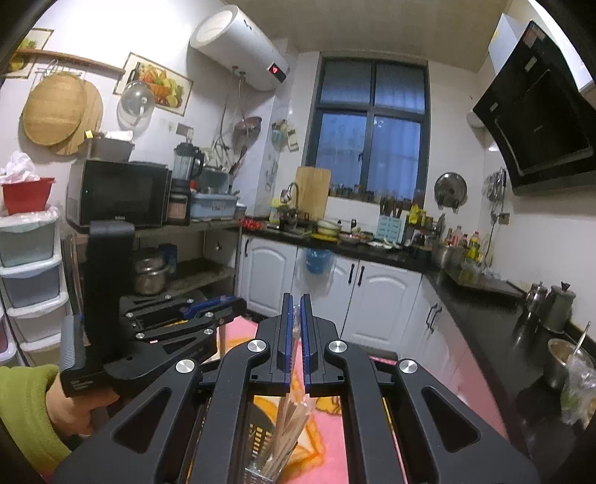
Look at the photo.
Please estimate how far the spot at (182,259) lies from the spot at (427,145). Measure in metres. 2.244
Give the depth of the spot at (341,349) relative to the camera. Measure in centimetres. 7.5
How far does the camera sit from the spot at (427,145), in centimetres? 162.8
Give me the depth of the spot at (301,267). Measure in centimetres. 150.1
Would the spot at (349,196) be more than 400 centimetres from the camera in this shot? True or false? False
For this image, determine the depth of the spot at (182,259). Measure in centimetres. 158.5
